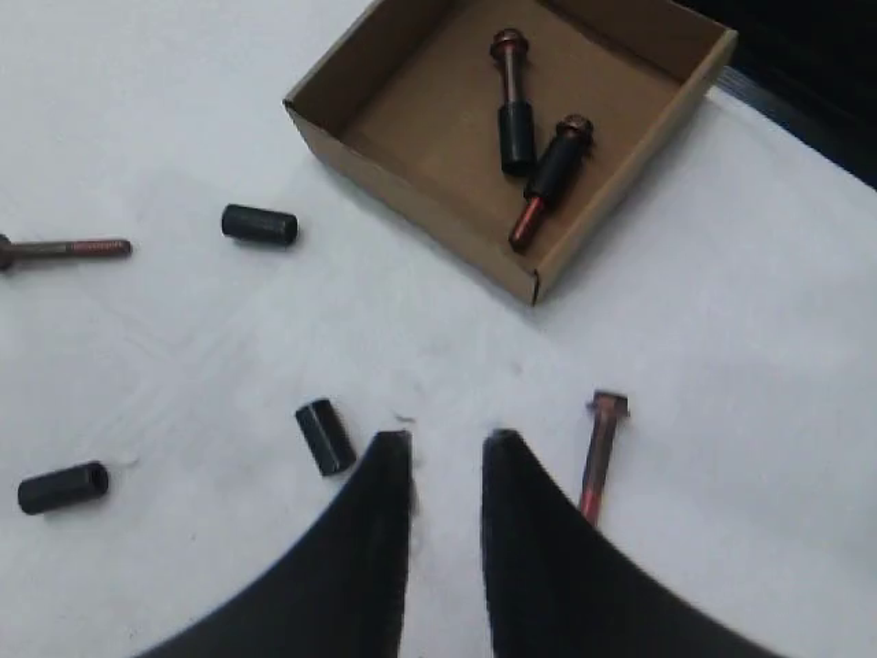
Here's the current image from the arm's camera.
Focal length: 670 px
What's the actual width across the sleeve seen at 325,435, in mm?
17 mm
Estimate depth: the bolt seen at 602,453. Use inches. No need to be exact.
11 in
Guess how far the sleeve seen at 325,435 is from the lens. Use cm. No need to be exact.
29 cm
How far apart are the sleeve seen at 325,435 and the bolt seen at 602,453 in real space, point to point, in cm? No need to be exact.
12 cm
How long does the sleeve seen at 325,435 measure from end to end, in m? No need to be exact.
0.03 m
